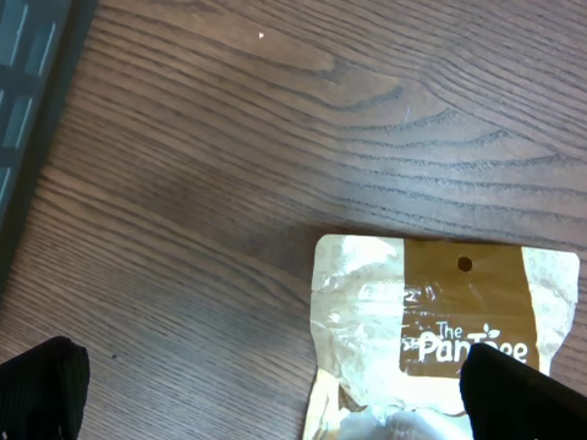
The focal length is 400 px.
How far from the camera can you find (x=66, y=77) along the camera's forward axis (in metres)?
0.223

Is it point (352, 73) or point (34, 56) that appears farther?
point (352, 73)

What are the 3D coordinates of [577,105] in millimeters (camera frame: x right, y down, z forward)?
(154, -62, 224)

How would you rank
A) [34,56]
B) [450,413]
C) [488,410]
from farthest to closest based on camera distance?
[450,413], [34,56], [488,410]

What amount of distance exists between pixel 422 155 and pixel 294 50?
93 millimetres

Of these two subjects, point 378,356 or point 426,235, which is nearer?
point 378,356

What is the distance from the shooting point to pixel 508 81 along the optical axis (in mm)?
223

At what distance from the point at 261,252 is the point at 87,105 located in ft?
0.446

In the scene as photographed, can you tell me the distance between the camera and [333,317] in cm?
19.2

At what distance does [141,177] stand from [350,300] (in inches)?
5.54

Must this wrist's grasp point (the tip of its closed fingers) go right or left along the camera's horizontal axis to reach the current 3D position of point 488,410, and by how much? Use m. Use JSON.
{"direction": "right", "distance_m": 0.049}

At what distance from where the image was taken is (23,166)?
0.694 ft

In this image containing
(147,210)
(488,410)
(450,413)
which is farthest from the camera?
(147,210)

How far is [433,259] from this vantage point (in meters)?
0.200

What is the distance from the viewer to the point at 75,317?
244 millimetres

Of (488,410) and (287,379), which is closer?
(488,410)

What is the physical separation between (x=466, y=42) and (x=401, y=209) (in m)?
0.097

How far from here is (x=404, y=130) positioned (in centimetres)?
22.7

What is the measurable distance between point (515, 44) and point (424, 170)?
0.268 feet

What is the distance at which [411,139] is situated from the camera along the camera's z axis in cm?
22.8

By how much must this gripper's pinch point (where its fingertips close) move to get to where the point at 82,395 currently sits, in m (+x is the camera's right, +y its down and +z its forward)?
(-0.047, 0.011, 0.002)

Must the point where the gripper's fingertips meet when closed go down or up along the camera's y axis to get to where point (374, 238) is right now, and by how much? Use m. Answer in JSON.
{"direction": "up", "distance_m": 0.025}

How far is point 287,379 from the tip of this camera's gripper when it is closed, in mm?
164

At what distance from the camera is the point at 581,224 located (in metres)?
0.231

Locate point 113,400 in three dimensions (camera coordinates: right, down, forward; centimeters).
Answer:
(-11.8, 11.8, 25.0)

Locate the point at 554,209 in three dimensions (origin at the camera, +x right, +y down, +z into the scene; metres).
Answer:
(0.146, -0.006, 0.230)

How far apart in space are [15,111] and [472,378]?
20.7 centimetres
